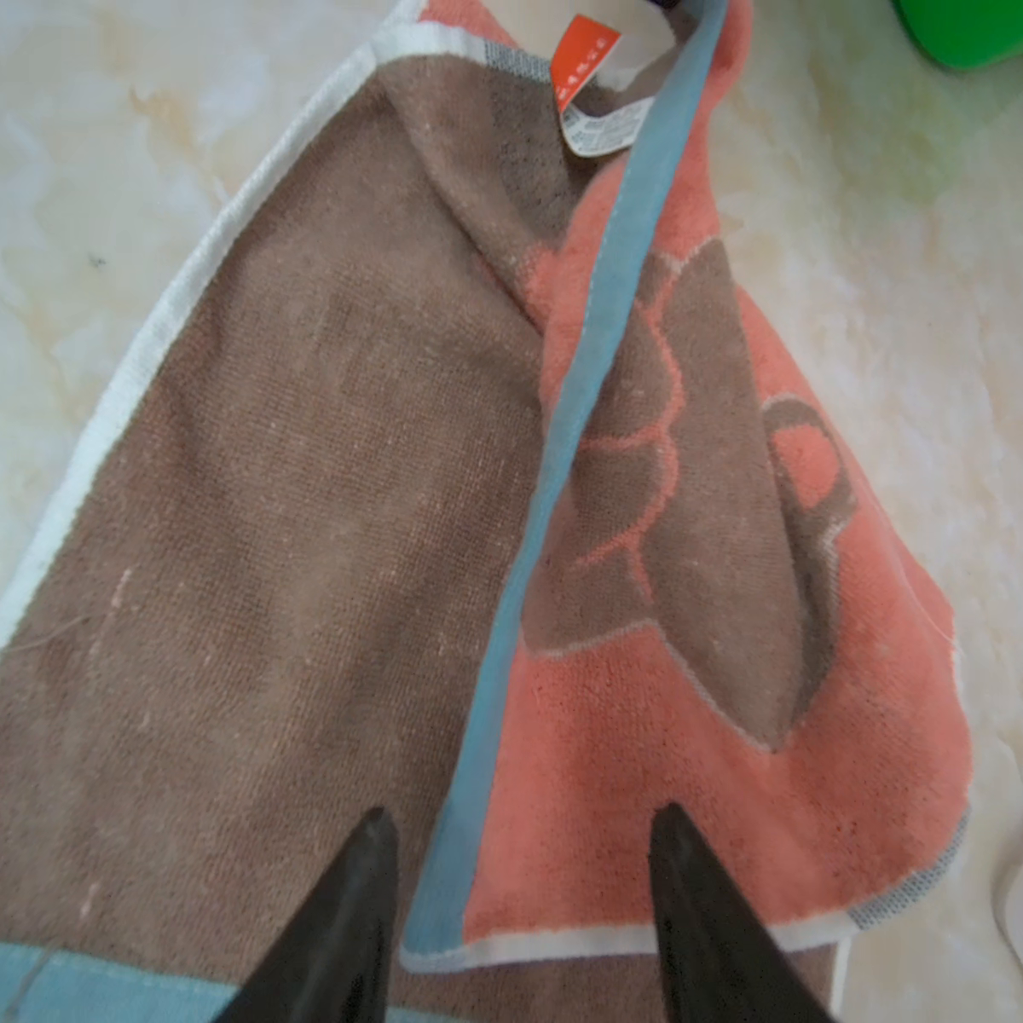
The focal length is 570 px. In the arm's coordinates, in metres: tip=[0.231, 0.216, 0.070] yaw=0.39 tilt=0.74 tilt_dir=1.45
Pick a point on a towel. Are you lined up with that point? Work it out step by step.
Towel: pixel (471, 556)
Going straight down, the gripper lands at: (422, 758)
Error right in the image ≈ 0.011 m
Error up in the image ≈ 0.048 m
Image right, in the arm's axes = (cos(yaw), sin(yaw)) = (cos(0.39), sin(0.39)) = (0.925, 0.380)
Image up, in the arm's axes = (-sin(yaw), cos(yaw)) = (-0.380, 0.925)
Move = error right × image right + error up × image up = 0.011 × (0.925, 0.380) + 0.048 × (-0.380, 0.925) = (-0.008, 0.049) m
Target = tip + move = (0.231, 0.216) + (-0.008, 0.049) = (0.223, 0.265) m
Length of the move = √((-0.008)² + 0.049²) = 0.050 m
Lined up (within 0.02 m)? 0.050 ≥ 0.02, so no
